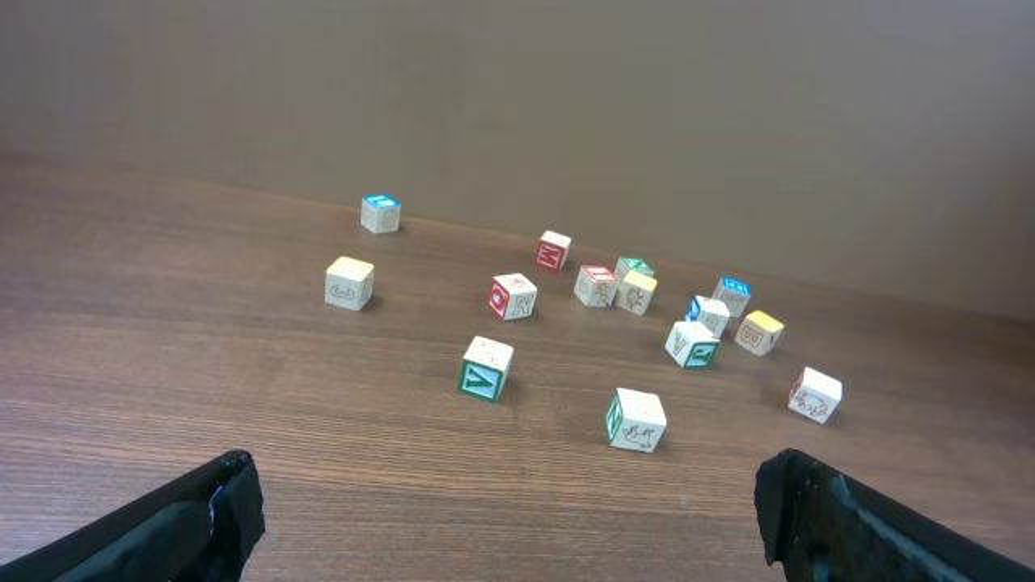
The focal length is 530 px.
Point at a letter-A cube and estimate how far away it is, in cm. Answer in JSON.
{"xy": [511, 291], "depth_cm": 45.1}
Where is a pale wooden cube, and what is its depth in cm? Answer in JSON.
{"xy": [634, 419], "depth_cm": 34.3}
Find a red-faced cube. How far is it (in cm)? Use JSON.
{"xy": [555, 243], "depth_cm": 55.9}
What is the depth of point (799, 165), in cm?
62.5
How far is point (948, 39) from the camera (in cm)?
56.5
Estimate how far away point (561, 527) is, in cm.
29.1
